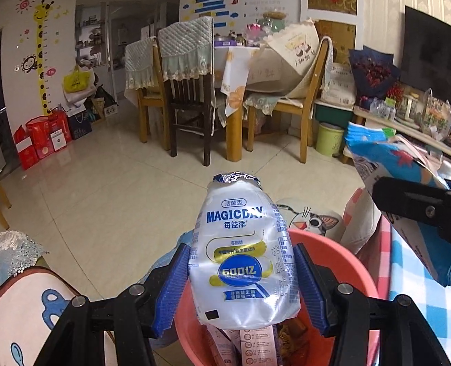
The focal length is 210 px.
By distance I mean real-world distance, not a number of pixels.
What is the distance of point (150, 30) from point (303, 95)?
14.400 feet

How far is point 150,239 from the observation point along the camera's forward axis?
901mm

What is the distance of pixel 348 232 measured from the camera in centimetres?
38.8

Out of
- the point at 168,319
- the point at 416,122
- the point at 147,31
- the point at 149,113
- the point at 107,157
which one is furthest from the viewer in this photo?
the point at 147,31

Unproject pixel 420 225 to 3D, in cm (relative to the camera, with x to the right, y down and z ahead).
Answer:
(9.5, 2.0, 6.9)

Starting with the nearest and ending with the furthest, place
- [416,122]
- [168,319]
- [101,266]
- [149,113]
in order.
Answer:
[168,319] → [101,266] → [416,122] → [149,113]

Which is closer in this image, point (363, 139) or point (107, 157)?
point (363, 139)

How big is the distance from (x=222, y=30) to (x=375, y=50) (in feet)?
4.851

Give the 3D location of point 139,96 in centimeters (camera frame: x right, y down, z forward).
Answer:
(-75.2, -74.5, 160.5)

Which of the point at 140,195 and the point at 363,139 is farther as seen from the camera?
the point at 140,195

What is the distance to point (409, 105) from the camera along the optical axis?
94.5cm

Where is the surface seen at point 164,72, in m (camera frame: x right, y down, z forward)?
(-0.380, -0.671, 1.129)

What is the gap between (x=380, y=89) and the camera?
3.540ft

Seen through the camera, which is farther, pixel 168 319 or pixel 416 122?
pixel 416 122

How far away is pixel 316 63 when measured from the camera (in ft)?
3.441

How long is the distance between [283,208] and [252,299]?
599 millimetres

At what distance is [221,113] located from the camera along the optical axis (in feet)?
4.140

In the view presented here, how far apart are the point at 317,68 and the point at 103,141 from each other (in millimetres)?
2065

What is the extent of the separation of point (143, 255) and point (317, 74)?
1358 millimetres

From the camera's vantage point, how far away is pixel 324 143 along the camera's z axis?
151.7 cm

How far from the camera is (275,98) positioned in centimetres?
128.4

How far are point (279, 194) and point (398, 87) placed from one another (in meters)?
1.266

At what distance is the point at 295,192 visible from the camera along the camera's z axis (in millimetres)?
1175
